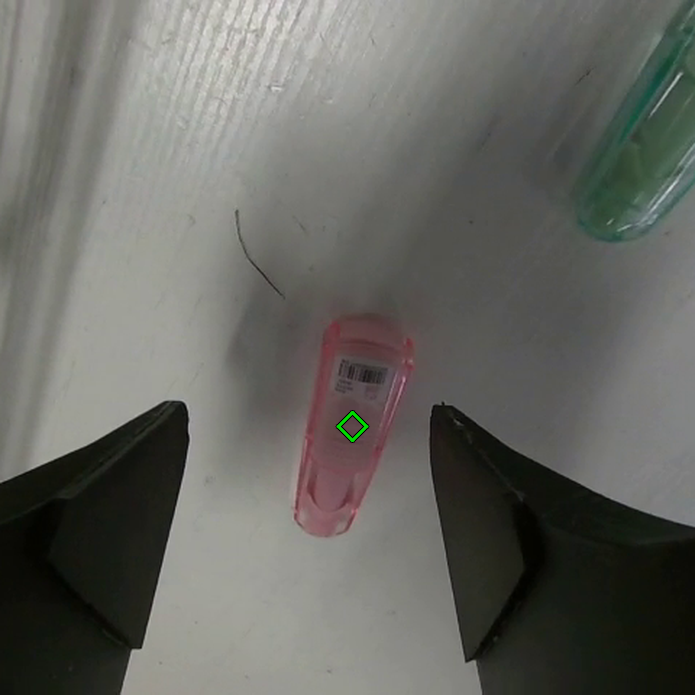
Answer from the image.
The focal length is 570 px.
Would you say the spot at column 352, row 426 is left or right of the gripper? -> right
